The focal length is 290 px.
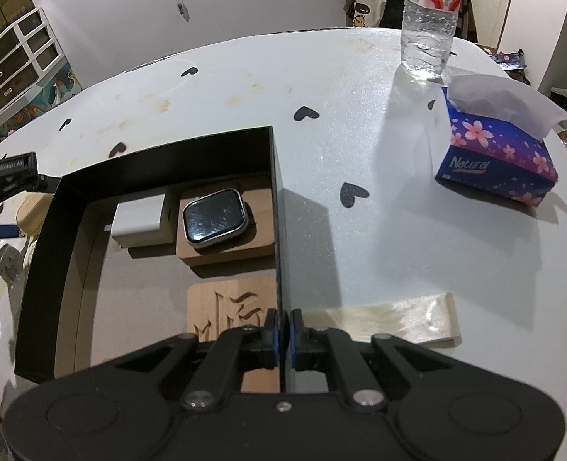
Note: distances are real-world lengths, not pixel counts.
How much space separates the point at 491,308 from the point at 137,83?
55.7 cm

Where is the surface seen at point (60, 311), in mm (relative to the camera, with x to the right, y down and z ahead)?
(-188, 65, 181)

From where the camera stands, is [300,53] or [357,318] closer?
[357,318]

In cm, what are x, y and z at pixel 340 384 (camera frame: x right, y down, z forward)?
(1.3, 3.6, 5.9)

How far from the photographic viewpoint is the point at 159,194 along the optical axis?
0.219 m

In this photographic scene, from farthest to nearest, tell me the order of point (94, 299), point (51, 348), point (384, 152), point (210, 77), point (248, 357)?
point (210, 77) → point (384, 152) → point (94, 299) → point (51, 348) → point (248, 357)

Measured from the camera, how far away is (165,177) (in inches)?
8.61

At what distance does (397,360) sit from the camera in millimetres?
67

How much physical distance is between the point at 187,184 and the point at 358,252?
146mm

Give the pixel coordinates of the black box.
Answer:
[275, 208]

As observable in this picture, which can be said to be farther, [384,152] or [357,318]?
[384,152]

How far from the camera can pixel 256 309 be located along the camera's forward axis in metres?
0.173

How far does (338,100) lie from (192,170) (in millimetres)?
185

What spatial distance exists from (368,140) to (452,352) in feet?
0.662

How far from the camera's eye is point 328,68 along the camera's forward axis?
33.6 centimetres

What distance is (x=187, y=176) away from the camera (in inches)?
8.69

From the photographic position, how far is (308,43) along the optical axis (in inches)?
15.11

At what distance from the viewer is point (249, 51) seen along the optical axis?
38.8 centimetres
